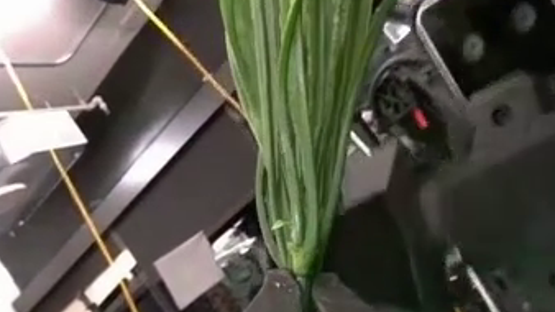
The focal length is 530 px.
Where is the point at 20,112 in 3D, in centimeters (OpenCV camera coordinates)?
(-170.3, -28.8, 347.4)

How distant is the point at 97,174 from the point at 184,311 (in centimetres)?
122.0

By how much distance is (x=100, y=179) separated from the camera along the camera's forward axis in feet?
12.937

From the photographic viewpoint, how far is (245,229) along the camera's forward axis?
363.8 cm

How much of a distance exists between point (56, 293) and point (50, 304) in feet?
0.424

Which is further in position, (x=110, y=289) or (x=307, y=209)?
(x=110, y=289)

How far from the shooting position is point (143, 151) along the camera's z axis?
3797mm

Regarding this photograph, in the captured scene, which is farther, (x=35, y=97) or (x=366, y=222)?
(x=35, y=97)

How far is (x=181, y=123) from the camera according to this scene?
3681mm

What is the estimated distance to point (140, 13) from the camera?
3.630m

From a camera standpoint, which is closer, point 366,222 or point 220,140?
point 366,222

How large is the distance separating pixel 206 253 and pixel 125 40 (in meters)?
1.587

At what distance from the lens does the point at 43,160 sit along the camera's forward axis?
3.588 m

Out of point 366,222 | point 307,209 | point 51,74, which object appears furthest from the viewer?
point 51,74

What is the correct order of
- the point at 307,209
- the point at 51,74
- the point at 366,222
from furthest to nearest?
the point at 51,74, the point at 366,222, the point at 307,209

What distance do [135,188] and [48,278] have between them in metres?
1.118

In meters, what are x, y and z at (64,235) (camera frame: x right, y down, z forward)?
(-1.671, 0.624, 4.064)

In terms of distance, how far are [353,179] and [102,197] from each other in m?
4.016

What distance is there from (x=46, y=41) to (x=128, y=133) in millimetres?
874

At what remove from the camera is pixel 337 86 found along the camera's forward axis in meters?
0.111

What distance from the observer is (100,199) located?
3.942 metres

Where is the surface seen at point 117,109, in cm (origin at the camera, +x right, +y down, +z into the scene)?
(-117.0, -33.8, 386.7)

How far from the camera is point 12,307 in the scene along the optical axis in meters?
4.145
